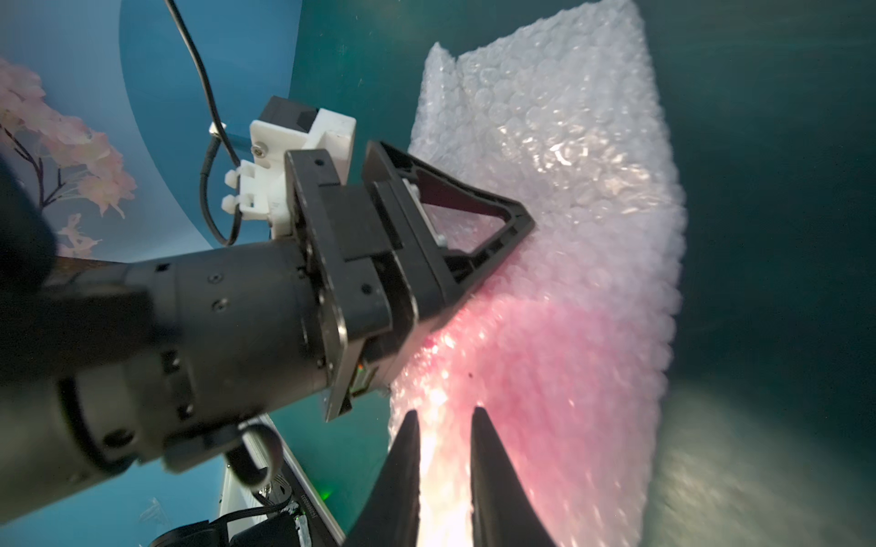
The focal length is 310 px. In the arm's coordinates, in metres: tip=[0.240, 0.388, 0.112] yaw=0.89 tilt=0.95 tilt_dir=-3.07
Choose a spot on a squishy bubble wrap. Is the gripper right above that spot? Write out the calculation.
Squishy bubble wrap: pixel (568, 141)
Spot straight below the gripper: (566, 389)
Offset right in the image: about 0.024 m
Offset up in the image: about 0.111 m
Image right, in the arm's axes = (cos(yaw), sin(yaw)) = (cos(0.89), sin(0.89)) = (0.629, 0.777)
Image up, in the arm's axes = (-sin(yaw), cos(yaw)) = (-0.777, 0.629)
Move = offset right * image right + offset up * image up = 0.024 * (0.629, 0.777) + 0.111 * (-0.777, 0.629) = (-0.071, 0.088) m
New position = tip + move = (0.240, 0.388) + (-0.071, 0.088) = (0.169, 0.476) m
Distance to move = sqrt((-0.071)^2 + 0.088^2) = 0.113 m
Lined up (within 0.02 m)? 0.113 >= 0.02, so no
